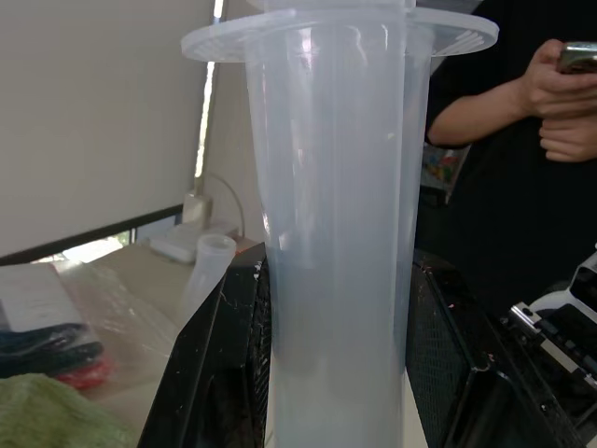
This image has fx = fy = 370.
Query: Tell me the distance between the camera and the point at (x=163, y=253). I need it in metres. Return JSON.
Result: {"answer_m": 0.676}
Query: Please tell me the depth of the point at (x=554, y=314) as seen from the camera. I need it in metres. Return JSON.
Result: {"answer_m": 0.209}
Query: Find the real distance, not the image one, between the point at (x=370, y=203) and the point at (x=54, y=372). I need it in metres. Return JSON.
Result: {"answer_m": 0.371}
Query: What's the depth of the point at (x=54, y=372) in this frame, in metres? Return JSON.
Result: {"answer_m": 0.327}
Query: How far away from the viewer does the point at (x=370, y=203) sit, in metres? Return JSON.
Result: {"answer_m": 0.073}
